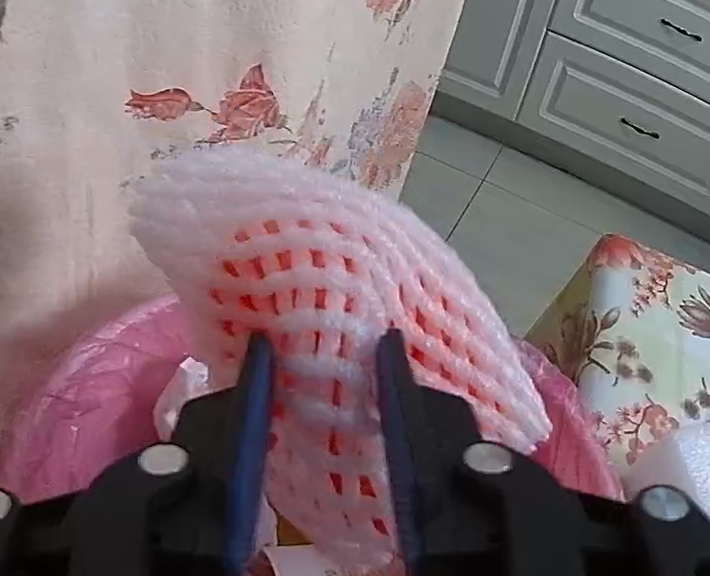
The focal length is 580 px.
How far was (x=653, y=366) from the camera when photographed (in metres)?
0.378

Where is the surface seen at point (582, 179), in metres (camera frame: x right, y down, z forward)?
(0.737, -0.332, 1.764)

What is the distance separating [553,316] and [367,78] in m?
0.277

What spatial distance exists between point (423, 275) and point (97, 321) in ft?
0.674

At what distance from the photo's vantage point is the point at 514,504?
2.90 inches

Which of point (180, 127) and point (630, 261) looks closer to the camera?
point (180, 127)

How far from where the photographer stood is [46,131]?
0.191 m

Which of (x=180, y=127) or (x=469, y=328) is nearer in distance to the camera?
(x=469, y=328)

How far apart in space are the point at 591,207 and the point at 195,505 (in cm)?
178.3

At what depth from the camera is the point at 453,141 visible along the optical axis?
70.07 inches

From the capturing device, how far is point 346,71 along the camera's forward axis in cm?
38.8

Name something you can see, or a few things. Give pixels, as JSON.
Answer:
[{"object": "white-and-orange foam net", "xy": [329, 265]}]

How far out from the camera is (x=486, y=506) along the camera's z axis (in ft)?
0.255

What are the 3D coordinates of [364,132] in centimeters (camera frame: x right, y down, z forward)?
(0.9, -13.4, 49.3)

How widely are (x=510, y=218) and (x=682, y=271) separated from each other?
111.5cm

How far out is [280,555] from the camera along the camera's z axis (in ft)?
0.953

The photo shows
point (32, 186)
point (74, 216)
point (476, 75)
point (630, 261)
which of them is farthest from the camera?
point (476, 75)

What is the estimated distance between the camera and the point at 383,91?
48.2 cm
